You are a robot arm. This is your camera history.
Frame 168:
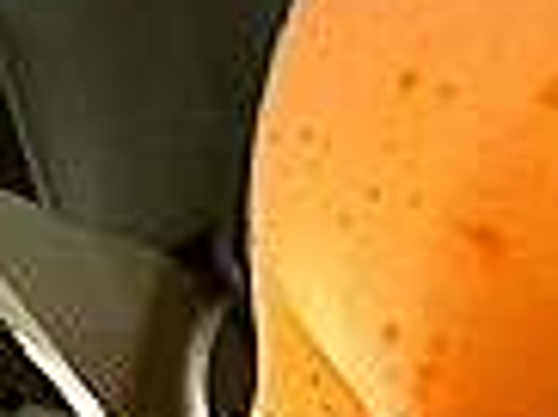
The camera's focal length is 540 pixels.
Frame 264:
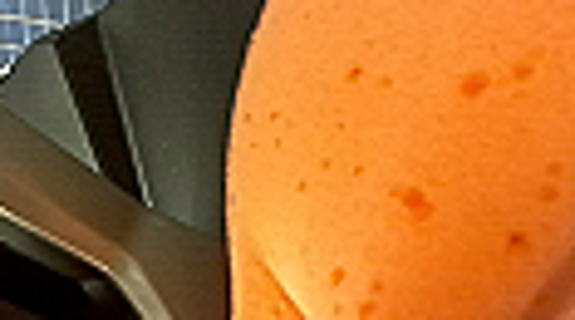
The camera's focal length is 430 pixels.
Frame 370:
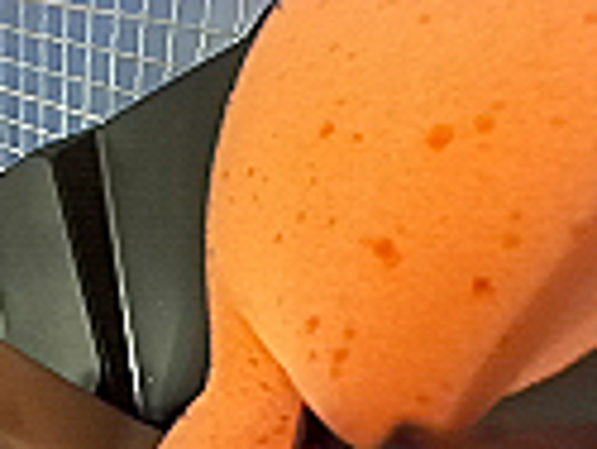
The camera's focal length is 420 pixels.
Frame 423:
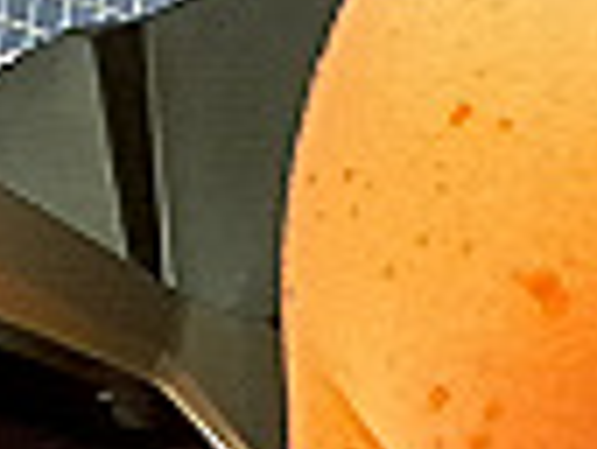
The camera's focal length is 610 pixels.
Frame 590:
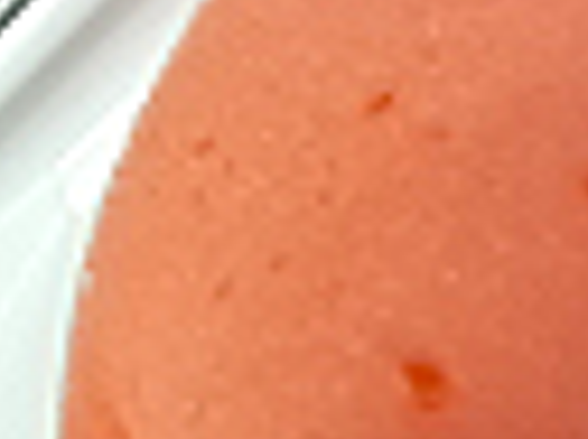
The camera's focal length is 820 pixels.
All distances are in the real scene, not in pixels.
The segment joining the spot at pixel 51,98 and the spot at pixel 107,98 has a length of 14 millimetres.
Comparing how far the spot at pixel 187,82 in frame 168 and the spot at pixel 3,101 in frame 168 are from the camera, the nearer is the spot at pixel 187,82 in frame 168.
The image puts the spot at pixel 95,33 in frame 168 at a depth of 369 millimetres.
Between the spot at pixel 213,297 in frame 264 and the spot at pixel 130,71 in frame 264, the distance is 257 millimetres.
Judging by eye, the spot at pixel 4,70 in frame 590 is 198 millimetres from the camera.
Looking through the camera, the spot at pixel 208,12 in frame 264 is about 332 millimetres away.
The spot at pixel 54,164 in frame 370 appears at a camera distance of 335 millimetres.
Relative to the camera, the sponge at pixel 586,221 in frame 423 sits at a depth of 69 millimetres.
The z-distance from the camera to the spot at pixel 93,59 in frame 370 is 632 millimetres.
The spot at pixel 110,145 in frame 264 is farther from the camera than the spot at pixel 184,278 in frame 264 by 187 millimetres.
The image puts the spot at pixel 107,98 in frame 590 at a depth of 204 millimetres.
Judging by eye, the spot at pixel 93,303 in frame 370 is 335 millimetres from the camera.
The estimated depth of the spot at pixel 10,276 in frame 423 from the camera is 168 millimetres.
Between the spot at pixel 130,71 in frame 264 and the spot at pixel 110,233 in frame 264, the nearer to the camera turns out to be the spot at pixel 110,233 in frame 264.
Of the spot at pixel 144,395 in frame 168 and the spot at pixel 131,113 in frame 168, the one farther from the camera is the spot at pixel 131,113 in frame 168.
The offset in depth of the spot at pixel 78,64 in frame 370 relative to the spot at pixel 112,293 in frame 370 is 302 millimetres.
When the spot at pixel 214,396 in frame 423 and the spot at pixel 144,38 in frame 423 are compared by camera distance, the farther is the spot at pixel 144,38 in frame 423.
